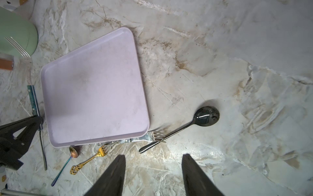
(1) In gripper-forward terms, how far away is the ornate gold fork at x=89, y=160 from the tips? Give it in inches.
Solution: 6.2 inches
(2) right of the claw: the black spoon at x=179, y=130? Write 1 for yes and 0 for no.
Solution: 1
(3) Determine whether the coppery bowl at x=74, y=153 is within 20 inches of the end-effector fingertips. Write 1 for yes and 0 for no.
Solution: 1
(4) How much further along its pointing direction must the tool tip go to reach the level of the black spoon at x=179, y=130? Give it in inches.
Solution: 5.2 inches
